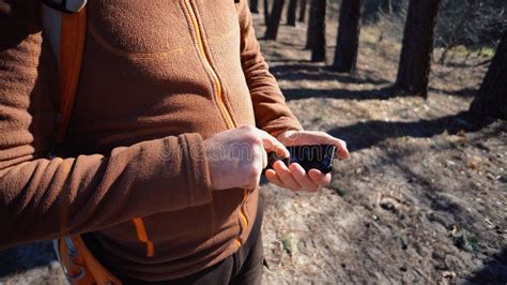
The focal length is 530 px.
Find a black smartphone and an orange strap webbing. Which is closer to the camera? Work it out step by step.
Black smartphone: at (307, 156), depth ≈ 106.3 cm
Orange strap webbing: at (70, 65), depth ≈ 89.7 cm
Depths: 89.7 < 106.3
Closer: orange strap webbing
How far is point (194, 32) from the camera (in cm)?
100.5
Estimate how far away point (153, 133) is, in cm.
97.7
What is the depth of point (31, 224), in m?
0.839
